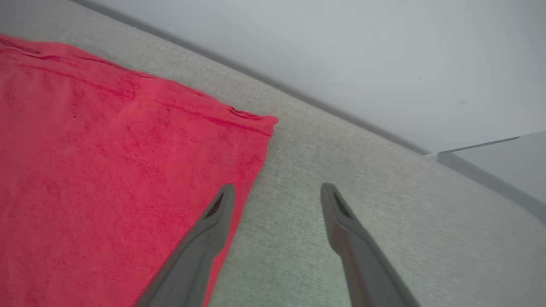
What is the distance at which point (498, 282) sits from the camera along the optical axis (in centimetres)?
21.1
